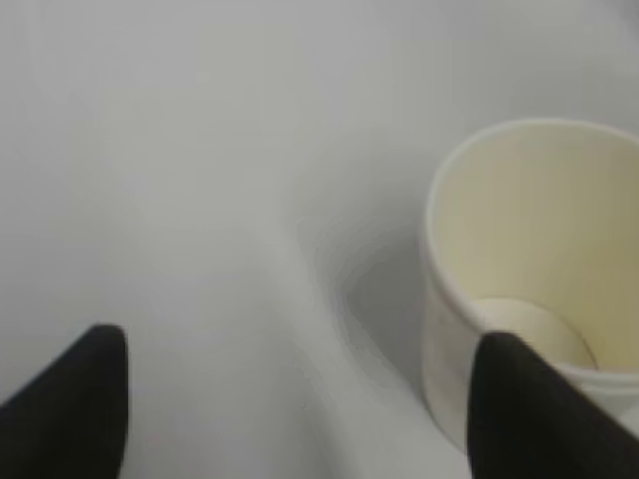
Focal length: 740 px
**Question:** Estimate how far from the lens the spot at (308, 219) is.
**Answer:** Close to 27.7 centimeters.

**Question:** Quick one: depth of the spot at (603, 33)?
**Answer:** Roughly 33.6 centimeters from the viewpoint.

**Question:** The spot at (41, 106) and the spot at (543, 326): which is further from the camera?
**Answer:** The more distant is the spot at (41, 106).

